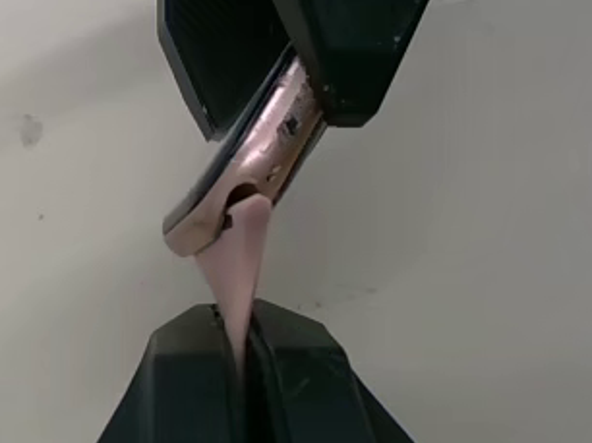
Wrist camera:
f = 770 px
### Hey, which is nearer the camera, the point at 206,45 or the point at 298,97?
the point at 298,97

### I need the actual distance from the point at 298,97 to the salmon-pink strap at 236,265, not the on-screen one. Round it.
2 centimeters

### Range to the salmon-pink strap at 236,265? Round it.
9 centimeters

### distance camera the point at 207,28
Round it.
12 centimeters

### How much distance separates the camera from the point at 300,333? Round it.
8 centimeters

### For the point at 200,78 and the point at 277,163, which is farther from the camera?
the point at 200,78

